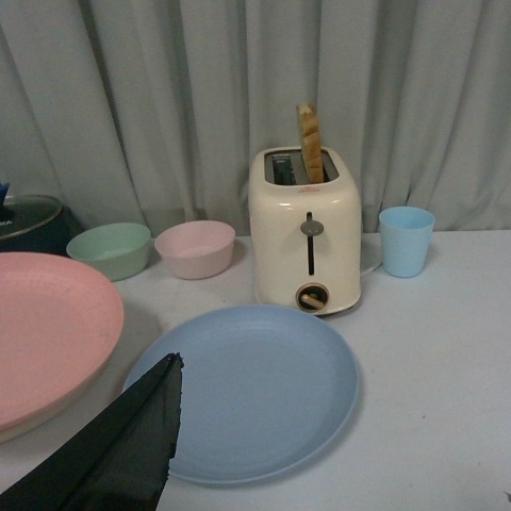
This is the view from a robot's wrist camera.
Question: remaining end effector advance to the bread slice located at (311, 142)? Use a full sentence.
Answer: The bread slice located at (311, 142) lies ahead of the gripper tips, along the gripper axis, by 43.4 centimetres.

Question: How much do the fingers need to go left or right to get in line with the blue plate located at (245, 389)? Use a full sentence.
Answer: Measured sideways from the fingers, the position of the blue plate located at (245, 389) is 6.8 centimetres to the left.

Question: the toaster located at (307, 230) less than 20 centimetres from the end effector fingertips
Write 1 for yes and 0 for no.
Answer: 0

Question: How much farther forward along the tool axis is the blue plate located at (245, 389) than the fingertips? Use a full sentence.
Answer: Depth-wise, along the approach, the blue plate located at (245, 389) lies in front of the fingers by 23.0 centimetres.

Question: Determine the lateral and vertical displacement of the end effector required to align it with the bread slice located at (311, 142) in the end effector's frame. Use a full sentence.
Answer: In the gripper's own frame, pointing the fingers straight at the bread slice located at (311, 142) calls for a shift of 0.1 centimetres to the left and 6.1 centimetres down.

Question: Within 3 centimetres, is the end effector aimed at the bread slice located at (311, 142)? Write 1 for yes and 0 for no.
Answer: 0

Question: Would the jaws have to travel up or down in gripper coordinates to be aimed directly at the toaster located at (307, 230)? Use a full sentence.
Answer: In the gripper frame, the vertical direction toward the toaster located at (307, 230) is down.

